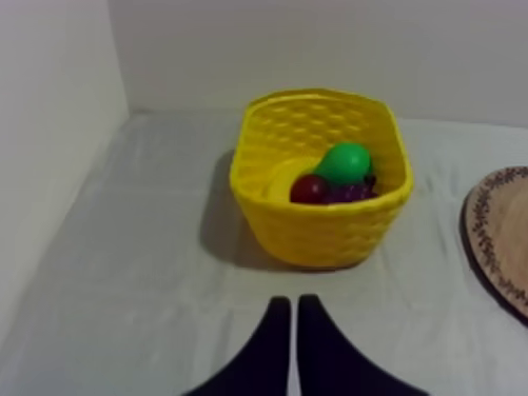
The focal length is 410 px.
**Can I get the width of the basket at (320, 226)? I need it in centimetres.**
Approximately 19 centimetres

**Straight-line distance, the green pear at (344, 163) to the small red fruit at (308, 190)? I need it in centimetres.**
Approximately 6 centimetres

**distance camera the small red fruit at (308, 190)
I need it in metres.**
Approximately 0.48 metres

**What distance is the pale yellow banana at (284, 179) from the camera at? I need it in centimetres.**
Approximately 55 centimetres

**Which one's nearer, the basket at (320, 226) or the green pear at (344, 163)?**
The basket

